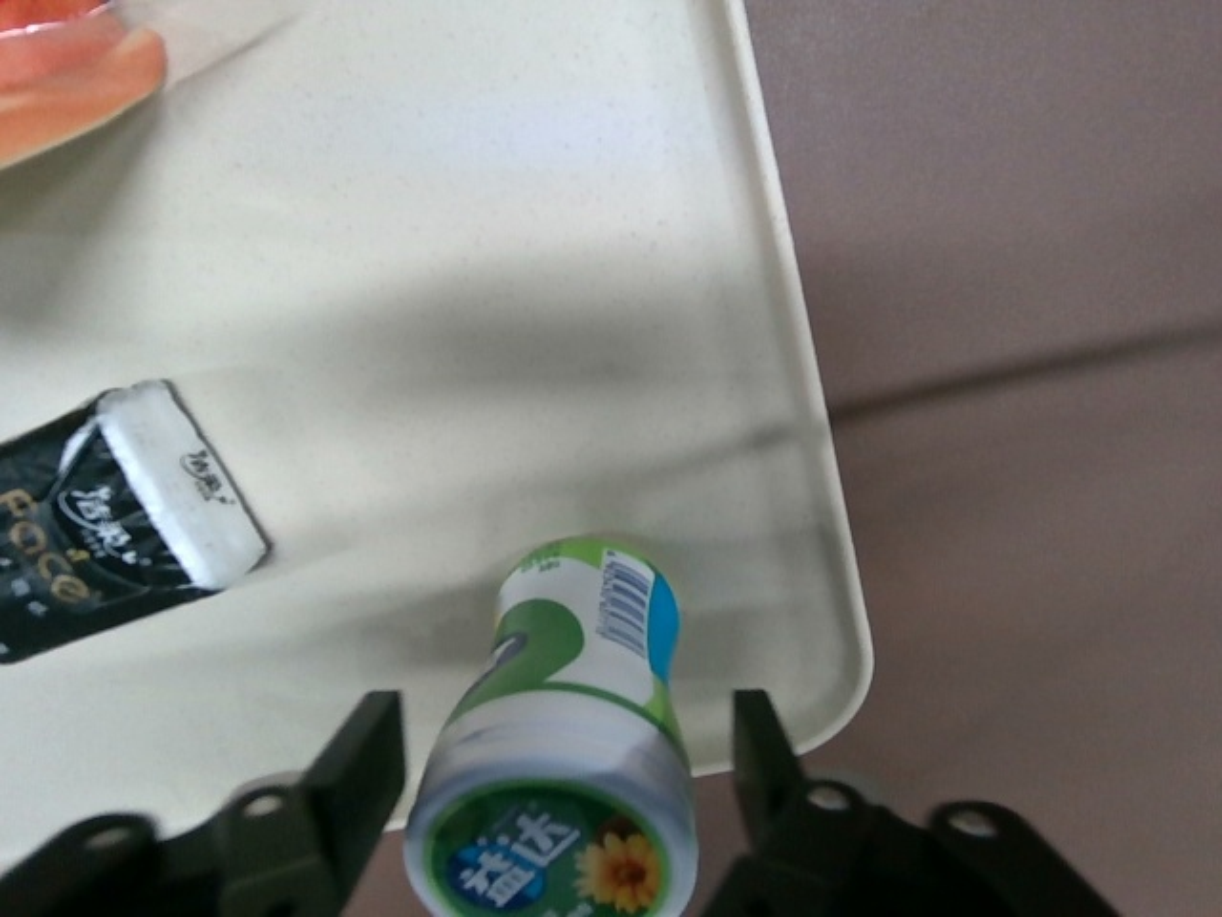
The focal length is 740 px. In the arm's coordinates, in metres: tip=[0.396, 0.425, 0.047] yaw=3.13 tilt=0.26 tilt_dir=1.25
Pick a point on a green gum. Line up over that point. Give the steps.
Green gum: pixel (562, 746)
Going straight down, the gripper lands at: (573, 712)
Gap right in the picture ≈ 0.002 m
Gap up in the picture ≈ 0.015 m (measured in the arm's xy plane; from this camera angle, the point appears below the landing spot)
Picture right, in the arm's axes = (cos(yaw), sin(yaw)) = (cos(3.13), sin(3.13)) = (-1.000, 0.012)
Picture up, in the arm's axes = (-sin(yaw), cos(yaw)) = (-0.012, -1.000)
Move = gap right * picture right + gap up * picture up = 0.002 * (-1.000, 0.012) + 0.015 * (-0.012, -1.000) = (-0.002, -0.015) m
New position = tip + move = (0.396, 0.425) + (-0.002, -0.015) = (0.394, 0.410) m
Length of the move = sqrt((-0.002)^2 + (-0.015)^2) = 0.015 m
Lined up before moving (within 0.02 m)? 0.015 < 0.02, so yes
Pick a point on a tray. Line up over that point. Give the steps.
Tray: pixel (478, 249)
Going straight down, the gripper lands at: (573, 712)
Gap right in the picture ≈ -0.026 m
Gap up in the picture ≈ 0.090 m
Picture right, in the arm's axes = (cos(yaw), sin(yaw)) = (cos(3.13), sin(3.13)) = (-1.000, 0.012)
Picture up, in the arm's axes = (-sin(yaw), cos(yaw)) = (-0.012, -1.000)
Move = gap right * picture right + gap up * picture up = -0.026 * (-1.000, 0.012) + 0.090 * (-0.012, -1.000) = (0.025, -0.090) m
New position = tip + move = (0.396, 0.425) + (0.025, -0.090) = (0.421, 0.335) m
Length of the move = sqrt(0.025^2 + (-0.090)^2) = 0.093 m
Lined up before moving (within 0.02 m)? 0.093 >= 0.02, so no
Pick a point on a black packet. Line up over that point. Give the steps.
Black packet: pixel (115, 514)
Going straight down, the gripper lands at: (573, 712)
Gap right in the picture ≈ -0.113 m
Gap up in the picture ≈ 0.033 m
Picture right, in the arm's axes = (cos(yaw), sin(yaw)) = (cos(3.13), sin(3.13)) = (-1.000, 0.012)
Picture up, in the arm's axes = (-sin(yaw), cos(yaw)) = (-0.012, -1.000)
Move = gap right * picture right + gap up * picture up = -0.113 * (-1.000, 0.012) + 0.033 * (-0.012, -1.000) = (0.113, -0.034) m
New position = tip + move = (0.396, 0.425) + (0.113, -0.034) = (0.509, 0.391) m
Length of the move = sqrt(0.113^2 + (-0.034)^2) = 0.118 m
Lined up before moving (within 0.02 m)? 0.118 >= 0.02, so no
